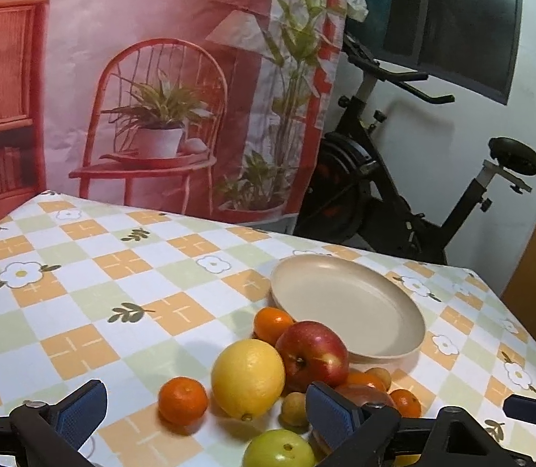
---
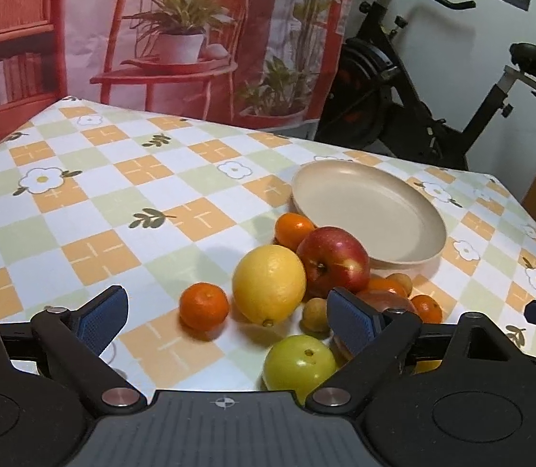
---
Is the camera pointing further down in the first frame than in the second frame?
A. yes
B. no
B

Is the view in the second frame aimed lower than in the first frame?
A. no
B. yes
B

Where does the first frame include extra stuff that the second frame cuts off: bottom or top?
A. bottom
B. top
B

